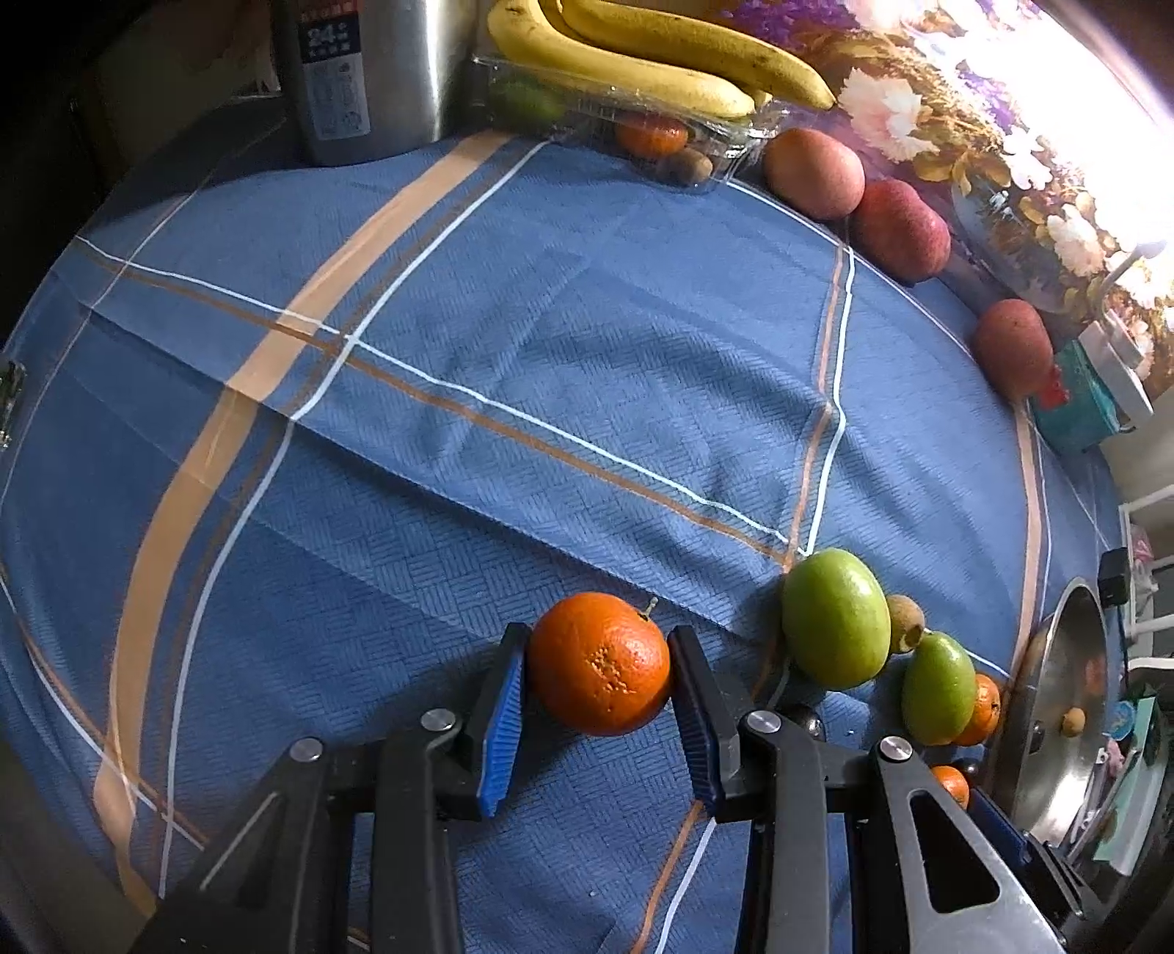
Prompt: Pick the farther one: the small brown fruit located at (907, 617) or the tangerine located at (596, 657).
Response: The small brown fruit.

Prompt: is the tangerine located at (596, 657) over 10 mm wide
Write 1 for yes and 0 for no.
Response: 1

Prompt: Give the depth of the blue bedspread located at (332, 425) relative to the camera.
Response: 5.4 in.

